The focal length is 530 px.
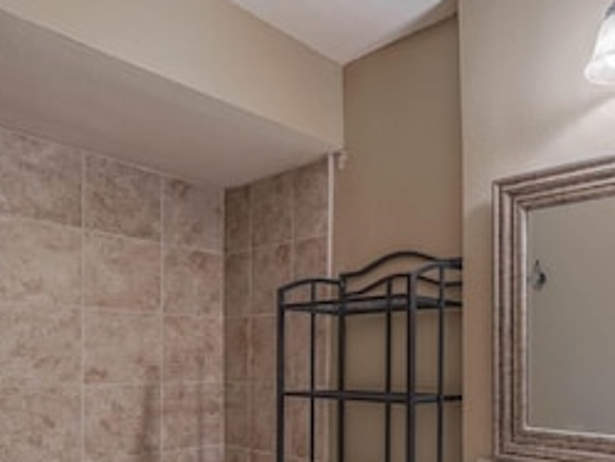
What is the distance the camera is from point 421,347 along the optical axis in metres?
1.70

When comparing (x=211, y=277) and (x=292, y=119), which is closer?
(x=292, y=119)

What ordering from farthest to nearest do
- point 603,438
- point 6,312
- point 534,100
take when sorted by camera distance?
1. point 6,312
2. point 534,100
3. point 603,438

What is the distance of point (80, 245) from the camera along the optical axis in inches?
91.3

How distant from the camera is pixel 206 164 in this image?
2.40 meters

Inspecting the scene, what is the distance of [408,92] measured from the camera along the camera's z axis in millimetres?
1932

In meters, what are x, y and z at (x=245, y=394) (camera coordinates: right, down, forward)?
(-0.25, 0.74, 2.41)

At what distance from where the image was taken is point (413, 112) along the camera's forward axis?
74.8 inches

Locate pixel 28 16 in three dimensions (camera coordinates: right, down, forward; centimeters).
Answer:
(-58, -44, 154)

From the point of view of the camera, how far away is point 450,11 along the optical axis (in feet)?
5.96

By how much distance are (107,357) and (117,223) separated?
0.53 meters

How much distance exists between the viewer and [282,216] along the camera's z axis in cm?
239

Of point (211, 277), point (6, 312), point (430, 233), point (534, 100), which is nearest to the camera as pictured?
point (534, 100)

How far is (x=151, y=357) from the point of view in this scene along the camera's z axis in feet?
7.83

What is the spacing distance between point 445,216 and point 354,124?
570 mm

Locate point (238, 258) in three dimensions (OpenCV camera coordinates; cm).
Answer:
(-27, 15, 258)

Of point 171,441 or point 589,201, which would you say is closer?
point 589,201

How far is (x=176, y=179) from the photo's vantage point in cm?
261

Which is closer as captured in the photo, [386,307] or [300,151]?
[386,307]

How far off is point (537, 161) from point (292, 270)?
1148 mm

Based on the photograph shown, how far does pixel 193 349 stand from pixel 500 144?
1.62 meters

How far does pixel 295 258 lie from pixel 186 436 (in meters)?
0.92

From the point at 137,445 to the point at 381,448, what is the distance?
1.07 meters
